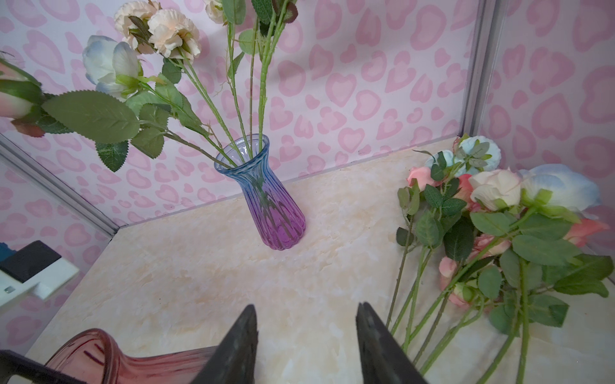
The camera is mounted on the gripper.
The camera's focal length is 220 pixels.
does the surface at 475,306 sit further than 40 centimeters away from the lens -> No
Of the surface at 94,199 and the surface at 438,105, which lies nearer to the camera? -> The surface at 438,105
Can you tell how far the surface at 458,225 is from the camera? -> 34.2 centimeters
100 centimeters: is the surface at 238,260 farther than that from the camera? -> No
